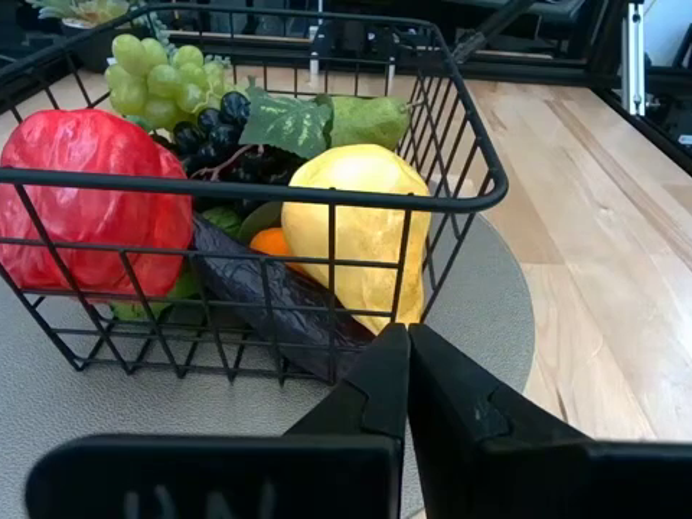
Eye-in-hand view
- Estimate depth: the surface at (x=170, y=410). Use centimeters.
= 23.3
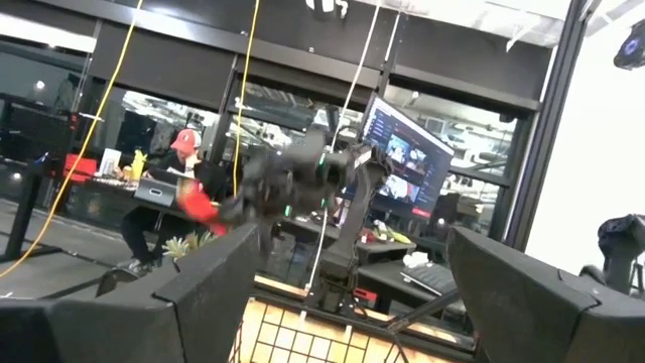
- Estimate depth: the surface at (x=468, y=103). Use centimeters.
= 328.3
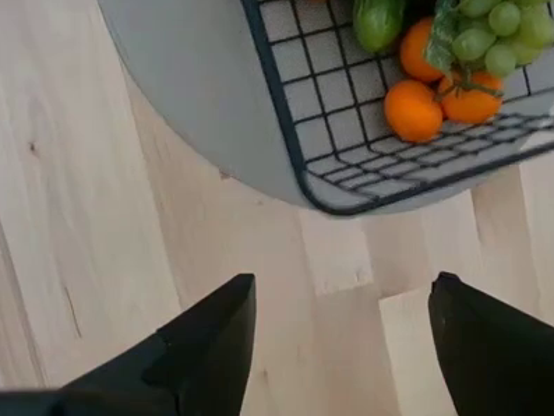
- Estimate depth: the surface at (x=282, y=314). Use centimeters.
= 33.5
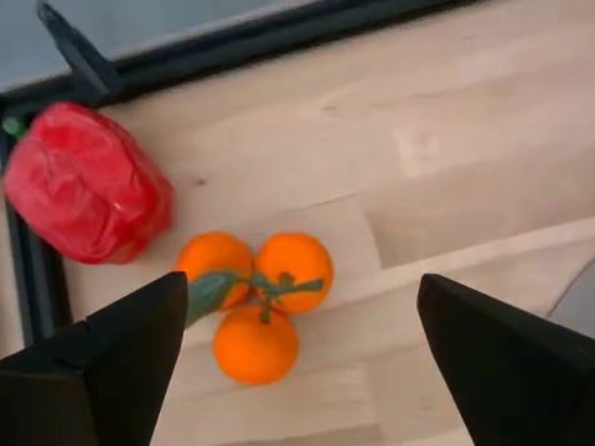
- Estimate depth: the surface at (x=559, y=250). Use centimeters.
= 25.3
